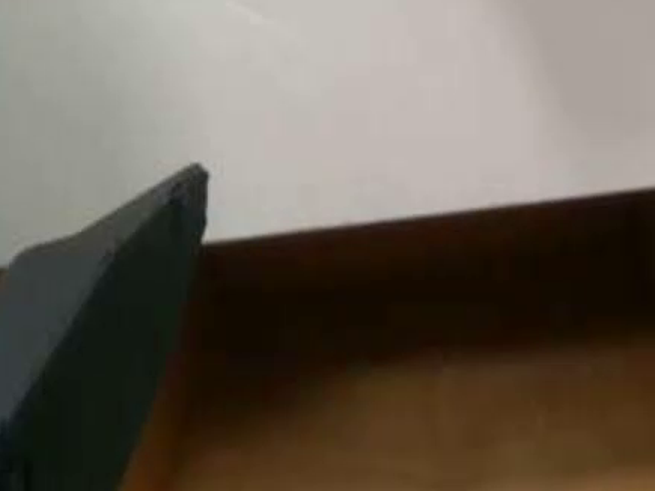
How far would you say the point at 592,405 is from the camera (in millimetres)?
486

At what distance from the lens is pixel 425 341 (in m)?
0.56

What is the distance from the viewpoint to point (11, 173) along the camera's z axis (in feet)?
0.95

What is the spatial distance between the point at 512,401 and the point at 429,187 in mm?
264

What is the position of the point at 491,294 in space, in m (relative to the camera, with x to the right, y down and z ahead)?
(0.132, 0.029, 0.580)

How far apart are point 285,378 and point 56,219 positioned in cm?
28.9

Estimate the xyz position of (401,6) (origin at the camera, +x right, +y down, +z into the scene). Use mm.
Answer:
(26, -62, 249)

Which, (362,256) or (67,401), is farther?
(362,256)

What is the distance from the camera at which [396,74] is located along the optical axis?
0.26 meters

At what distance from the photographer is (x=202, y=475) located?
516 millimetres

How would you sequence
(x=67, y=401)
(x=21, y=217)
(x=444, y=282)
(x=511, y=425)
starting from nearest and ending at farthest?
1. (x=67, y=401)
2. (x=21, y=217)
3. (x=511, y=425)
4. (x=444, y=282)

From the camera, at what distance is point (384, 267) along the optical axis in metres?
0.63

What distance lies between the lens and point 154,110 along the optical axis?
0.897 feet

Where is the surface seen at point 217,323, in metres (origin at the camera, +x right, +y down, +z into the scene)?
(-0.086, 0.046, 0.623)

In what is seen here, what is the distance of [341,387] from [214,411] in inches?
3.58

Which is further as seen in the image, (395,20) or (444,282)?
(444,282)

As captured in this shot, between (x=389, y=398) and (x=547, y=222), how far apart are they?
0.20 metres

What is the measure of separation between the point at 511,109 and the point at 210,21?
0.356ft

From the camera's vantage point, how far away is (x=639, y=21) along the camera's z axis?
0.24 m

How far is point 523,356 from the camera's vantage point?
52.9 cm

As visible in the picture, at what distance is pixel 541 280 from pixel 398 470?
178 millimetres

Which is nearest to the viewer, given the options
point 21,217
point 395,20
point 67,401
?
point 67,401

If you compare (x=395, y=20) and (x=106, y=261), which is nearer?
(x=106, y=261)
